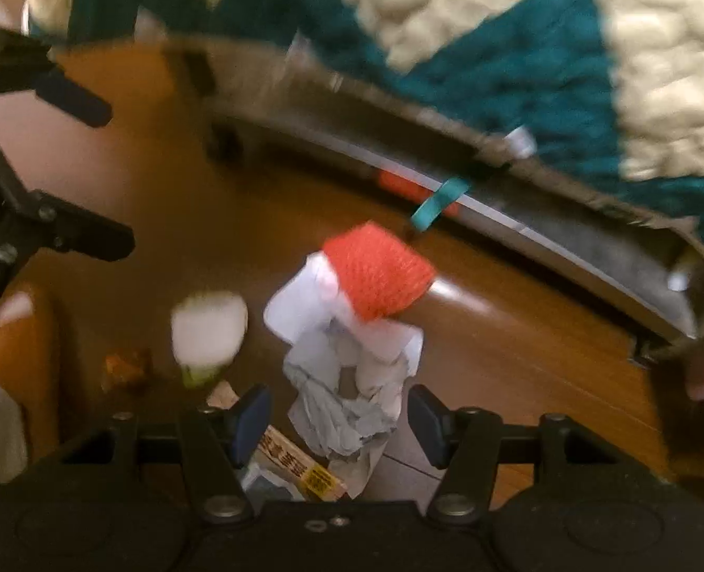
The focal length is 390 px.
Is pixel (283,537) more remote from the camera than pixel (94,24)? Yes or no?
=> No.
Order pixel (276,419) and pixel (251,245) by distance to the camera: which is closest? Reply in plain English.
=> Of pixel (276,419) and pixel (251,245), the shallower in depth is pixel (276,419).
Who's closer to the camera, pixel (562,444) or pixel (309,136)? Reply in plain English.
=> Weighing pixel (562,444) against pixel (309,136) for camera distance, the nearer is pixel (562,444).
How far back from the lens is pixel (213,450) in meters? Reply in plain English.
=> In this image, the depth of pixel (213,450) is roughly 0.07 m.
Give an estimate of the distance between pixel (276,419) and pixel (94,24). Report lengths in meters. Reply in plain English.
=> Measured point to point, pixel (276,419) and pixel (94,24) are 0.38 m apart.
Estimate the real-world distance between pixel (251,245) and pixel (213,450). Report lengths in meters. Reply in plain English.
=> In the real scene, pixel (251,245) and pixel (213,450) are separated by 0.34 m, point to point.
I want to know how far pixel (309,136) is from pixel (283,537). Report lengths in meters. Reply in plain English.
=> As the crow flies, pixel (309,136) to pixel (283,537) is 0.31 m.
